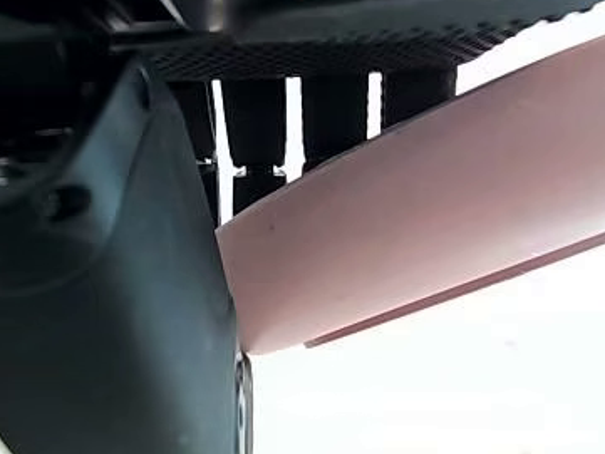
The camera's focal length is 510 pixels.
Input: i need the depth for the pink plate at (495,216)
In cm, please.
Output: About 8.9 cm.
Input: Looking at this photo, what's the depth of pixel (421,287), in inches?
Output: About 3.8 in.
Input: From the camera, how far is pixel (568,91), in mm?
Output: About 83 mm.
